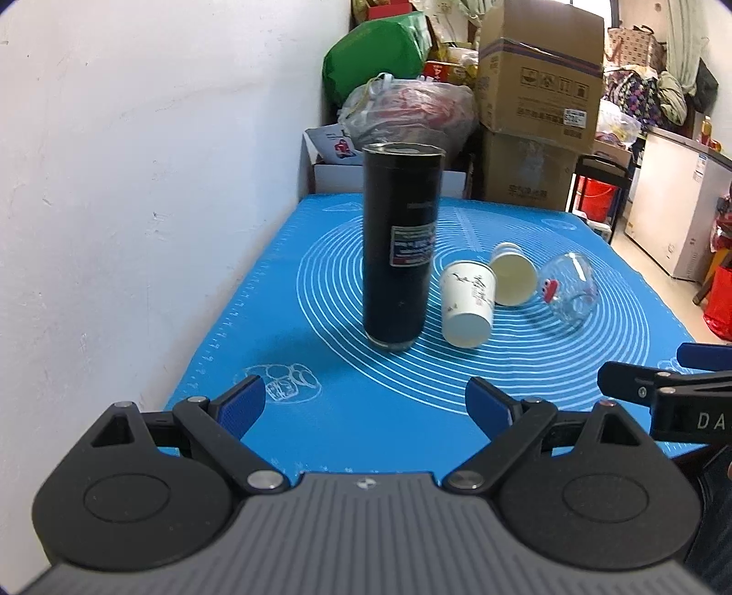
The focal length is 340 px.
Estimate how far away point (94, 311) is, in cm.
21.3
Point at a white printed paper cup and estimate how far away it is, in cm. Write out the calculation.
Pixel: (469, 305)
Opposite edges: (440, 304), (494, 304)
Apparent size = 494 - 440 = 54 px
Actual size ≈ 5.7 cm
Distance = focal length × actual size / apparent size = 340 × 5.7 / 54 = 35.9 cm
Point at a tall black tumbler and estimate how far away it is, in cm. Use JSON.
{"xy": [400, 247], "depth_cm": 27.9}
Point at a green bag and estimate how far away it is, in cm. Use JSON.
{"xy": [371, 55], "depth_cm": 74.6}
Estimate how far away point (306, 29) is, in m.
0.62
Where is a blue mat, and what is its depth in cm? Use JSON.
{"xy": [320, 412], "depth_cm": 28.2}
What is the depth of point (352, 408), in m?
0.29
